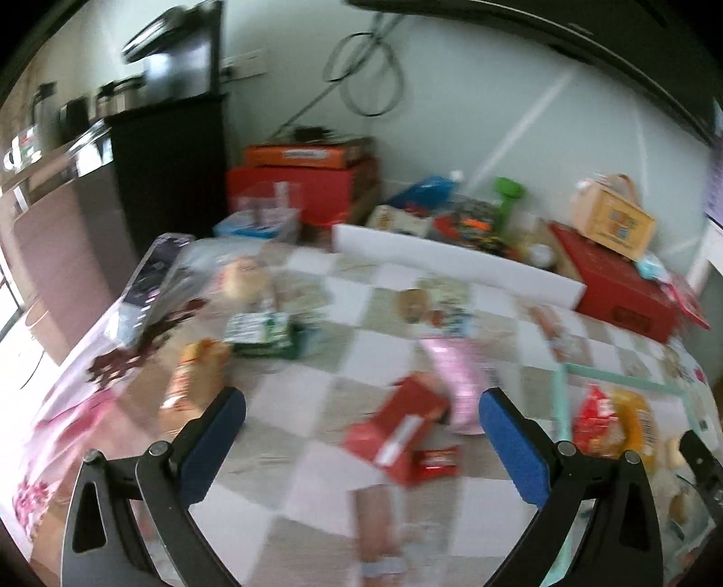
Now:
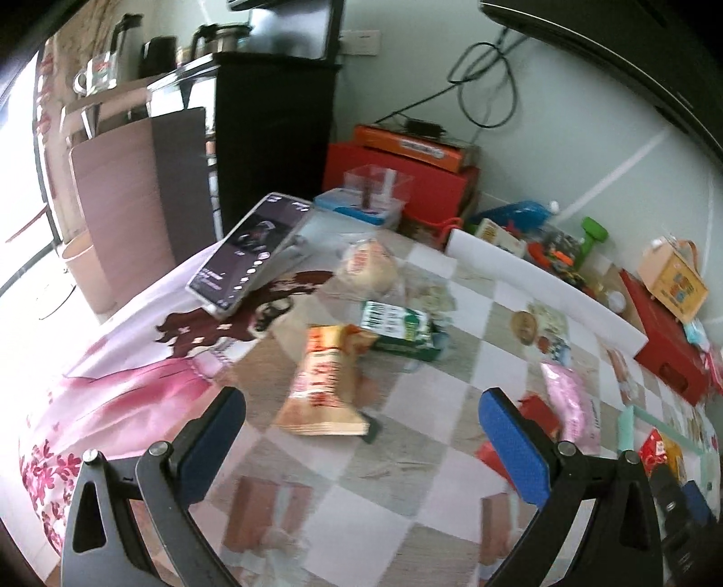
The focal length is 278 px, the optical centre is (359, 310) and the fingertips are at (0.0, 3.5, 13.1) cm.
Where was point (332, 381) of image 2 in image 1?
[186, 388]
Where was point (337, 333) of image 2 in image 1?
[192, 347]
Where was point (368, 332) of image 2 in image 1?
[222, 342]
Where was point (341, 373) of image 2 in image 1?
[195, 381]
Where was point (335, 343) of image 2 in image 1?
[190, 357]
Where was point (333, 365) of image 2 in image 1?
[187, 375]
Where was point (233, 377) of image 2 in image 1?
[128, 397]
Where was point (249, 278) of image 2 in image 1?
[146, 315]
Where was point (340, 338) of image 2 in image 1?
[194, 352]
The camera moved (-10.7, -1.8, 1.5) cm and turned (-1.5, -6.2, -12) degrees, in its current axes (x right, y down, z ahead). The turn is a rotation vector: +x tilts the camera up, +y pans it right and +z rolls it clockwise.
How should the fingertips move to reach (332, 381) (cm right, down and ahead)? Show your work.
In image 1: (186, 388)
Lens distortion: too large to triangulate
Depth: about 17.8 cm
Right of the camera = (x - centre x) * depth / focal length = (332 - 359) * 17.8 / 278 = -1.7 cm
Down from the camera = (y - centre y) * depth / focal length = (381 - 310) * 17.8 / 278 = 4.5 cm
From the fingertips = (right, down, depth) - fingertips = (-1.7, 4.5, 17.8) - (0.0, 3.5, 13.1) = (-1.7, 1.0, 4.7) cm
Between the fingers? no
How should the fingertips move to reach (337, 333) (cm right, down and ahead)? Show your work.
In image 1: (192, 347)
Lens distortion: too large to triangulate
Depth: about 20.8 cm
Right of the camera = (x - centre x) * depth / focal length = (337 - 359) * 20.8 / 278 = -1.6 cm
Down from the camera = (y - centre y) * depth / focal length = (333 - 310) * 20.8 / 278 = 1.7 cm
From the fingertips = (right, down, depth) - fingertips = (-1.6, 1.7, 20.8) - (0.0, 3.5, 13.1) = (-1.6, -1.8, 7.7) cm
Between the fingers? no
